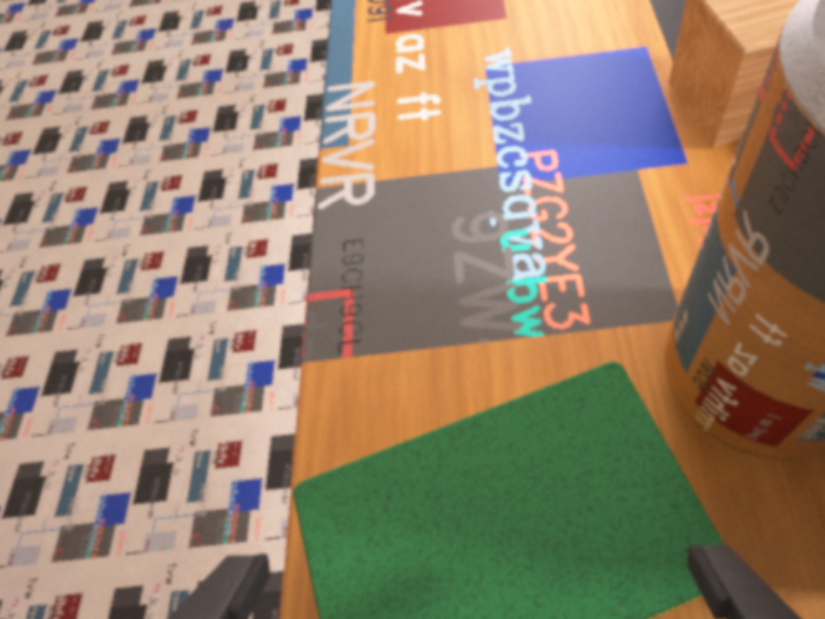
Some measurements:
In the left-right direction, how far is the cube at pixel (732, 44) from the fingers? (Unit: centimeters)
9.6 cm right
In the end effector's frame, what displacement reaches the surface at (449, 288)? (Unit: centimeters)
1.1 cm left, 3.1 cm up and 12.2 cm forward
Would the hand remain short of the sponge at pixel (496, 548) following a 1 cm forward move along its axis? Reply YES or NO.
YES
